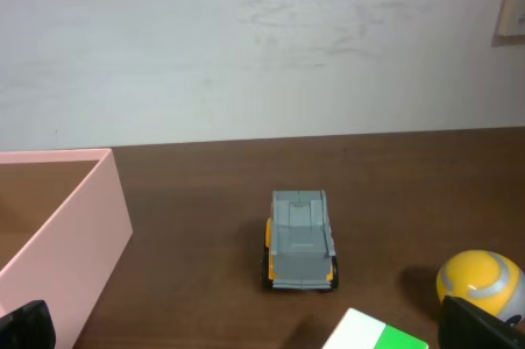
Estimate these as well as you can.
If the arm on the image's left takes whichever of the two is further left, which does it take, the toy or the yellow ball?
the toy

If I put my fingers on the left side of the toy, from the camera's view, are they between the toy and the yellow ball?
no

